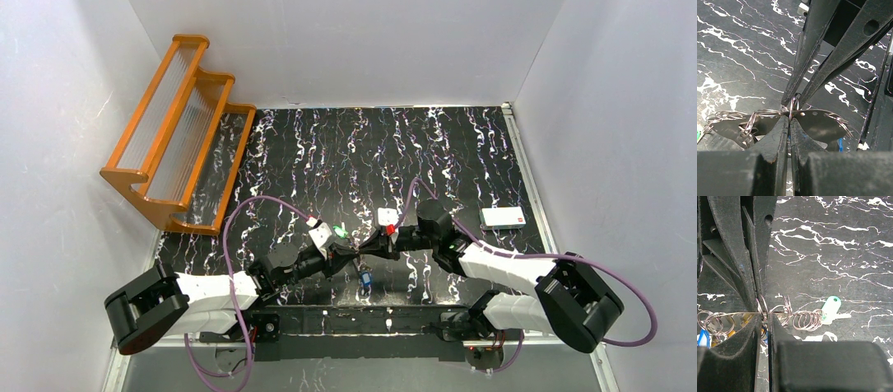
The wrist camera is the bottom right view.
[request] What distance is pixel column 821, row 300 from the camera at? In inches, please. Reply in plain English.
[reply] In this image, the depth of pixel column 821, row 300 is roughly 11.4 inches.
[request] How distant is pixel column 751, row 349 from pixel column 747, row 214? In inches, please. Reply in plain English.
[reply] The distance of pixel column 747, row 214 from pixel column 751, row 349 is about 3.7 inches.
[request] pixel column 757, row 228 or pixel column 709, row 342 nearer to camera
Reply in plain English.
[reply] Of pixel column 709, row 342 and pixel column 757, row 228, the one nearer the lens is pixel column 757, row 228.
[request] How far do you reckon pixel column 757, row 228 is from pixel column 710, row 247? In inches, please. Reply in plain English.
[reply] The distance from pixel column 757, row 228 to pixel column 710, row 247 is 1.9 inches.
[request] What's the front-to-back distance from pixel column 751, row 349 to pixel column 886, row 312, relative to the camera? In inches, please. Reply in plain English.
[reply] Relative to the camera, pixel column 886, row 312 is deeper than pixel column 751, row 349 by 8.5 inches.
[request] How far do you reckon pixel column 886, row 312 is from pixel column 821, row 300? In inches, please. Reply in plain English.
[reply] Pixel column 821, row 300 lies at a distance from pixel column 886, row 312 of about 4.1 inches.
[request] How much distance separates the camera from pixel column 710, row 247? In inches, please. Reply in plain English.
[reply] From where the picture was taken, pixel column 710, row 247 is about 5.7 inches away.
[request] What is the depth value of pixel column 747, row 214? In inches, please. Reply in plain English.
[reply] The depth of pixel column 747, row 214 is 4.9 inches.
